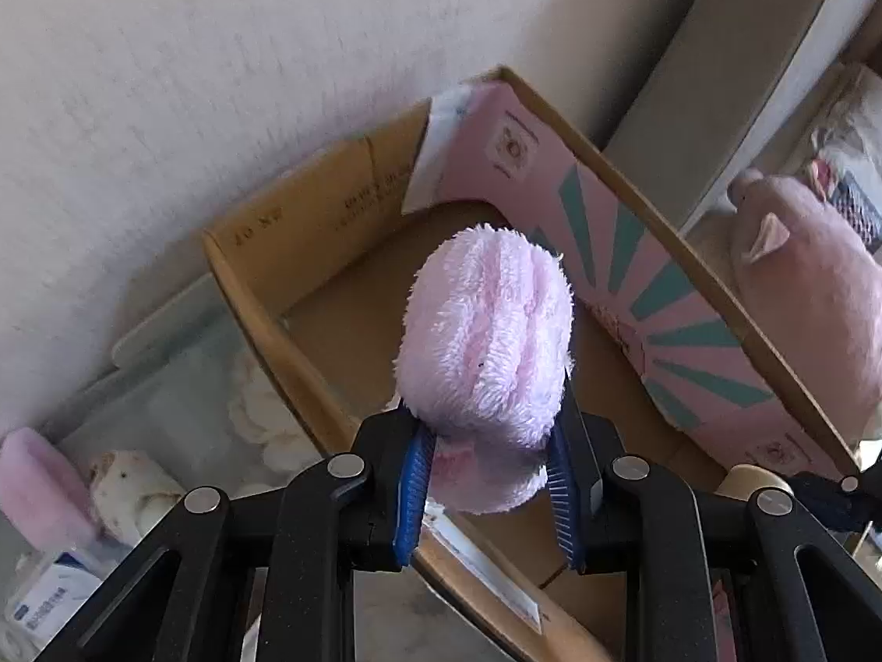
Camera distance of the fluffy pink towel near (x=481, y=357)? Measure in cm. Roughly 9.7 cm
Set the gripper width for the fluffy pink towel near (x=481, y=357): how wide is it? Measure in cm. Roughly 3.7 cm
